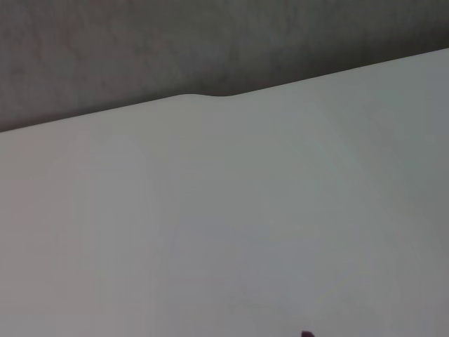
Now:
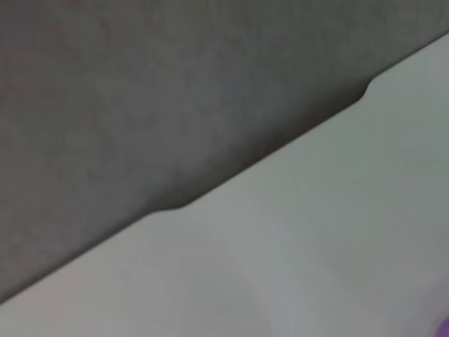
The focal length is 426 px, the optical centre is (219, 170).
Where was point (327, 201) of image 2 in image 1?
[413, 128]
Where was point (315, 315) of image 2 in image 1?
[365, 244]
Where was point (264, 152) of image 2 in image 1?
[342, 68]
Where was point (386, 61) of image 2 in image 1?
out of view
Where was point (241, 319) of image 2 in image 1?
[263, 223]
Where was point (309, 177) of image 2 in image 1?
[396, 100]
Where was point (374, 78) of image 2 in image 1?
out of view
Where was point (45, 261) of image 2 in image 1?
[49, 105]
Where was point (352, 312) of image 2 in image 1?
[419, 254]
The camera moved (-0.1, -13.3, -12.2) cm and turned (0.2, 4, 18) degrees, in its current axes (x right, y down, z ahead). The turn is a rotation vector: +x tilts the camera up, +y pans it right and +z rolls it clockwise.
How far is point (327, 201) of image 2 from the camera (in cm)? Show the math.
In image 1: (413, 128)
Lens distortion: small
Without the rotation = (413, 128) rotated by (-0.2, -4, -18) degrees = (357, 79)
Shift in y = 79 - 201 = -122 px
Pixels from centre = 79 - 170 = -91 px
Depth = (focal length * move down - pixels from centre * move ahead) / shift = (426 * (-13.3) - (-91) * (-12.2)) / (-122) = (-5665.8 - 1110.2) / (-122) = -6776 / (-122) = 55.5 cm
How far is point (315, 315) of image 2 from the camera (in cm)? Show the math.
In image 1: (365, 244)
Lens distortion: small
Without the rotation = (365, 244) rotated by (-0.2, -4, -18) degrees = (348, 201)
Shift in y = 201 - 315 = -114 px
Pixels from centre = 201 - 170 = 31 px
Depth = (focal length * move down - pixels from centre * move ahead) / shift = (426 * (-13.3) - 31 * (-12.2)) / (-114) = (-5665.8 - (-378.2)) / (-114) = -5287.6 / (-114) = 46.4 cm
